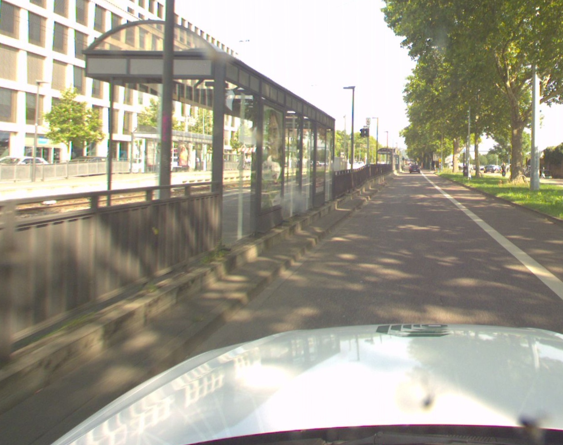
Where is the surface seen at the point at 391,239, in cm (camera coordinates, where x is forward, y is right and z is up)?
(834, 212, -36)

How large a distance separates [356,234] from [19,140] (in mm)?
45646

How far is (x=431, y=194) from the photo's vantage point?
1955 centimetres

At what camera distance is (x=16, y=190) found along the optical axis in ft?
57.8

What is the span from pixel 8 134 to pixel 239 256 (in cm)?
4684

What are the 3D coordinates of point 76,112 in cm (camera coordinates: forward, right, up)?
(4325, -1685, 968)

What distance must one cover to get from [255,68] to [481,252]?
15.0 feet

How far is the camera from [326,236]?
29.6 feet

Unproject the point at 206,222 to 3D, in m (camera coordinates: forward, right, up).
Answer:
(5.73, -0.81, 0.02)

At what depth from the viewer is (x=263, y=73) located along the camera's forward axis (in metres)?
7.07

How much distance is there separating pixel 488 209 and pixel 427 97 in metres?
30.2

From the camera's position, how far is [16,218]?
9.13m

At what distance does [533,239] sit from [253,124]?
5.44 metres

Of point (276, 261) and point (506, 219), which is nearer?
point (276, 261)

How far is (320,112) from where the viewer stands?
38.2 feet

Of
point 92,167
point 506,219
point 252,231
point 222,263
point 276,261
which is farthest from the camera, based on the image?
point 92,167

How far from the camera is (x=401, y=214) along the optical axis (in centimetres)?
1218

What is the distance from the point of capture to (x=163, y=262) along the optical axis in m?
4.89

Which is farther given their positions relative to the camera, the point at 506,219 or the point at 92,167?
the point at 92,167

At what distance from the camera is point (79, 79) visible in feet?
175

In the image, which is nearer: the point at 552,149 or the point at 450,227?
the point at 450,227

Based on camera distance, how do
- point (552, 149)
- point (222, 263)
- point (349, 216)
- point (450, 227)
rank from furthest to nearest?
point (552, 149)
point (349, 216)
point (450, 227)
point (222, 263)

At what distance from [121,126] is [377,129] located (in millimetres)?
37539
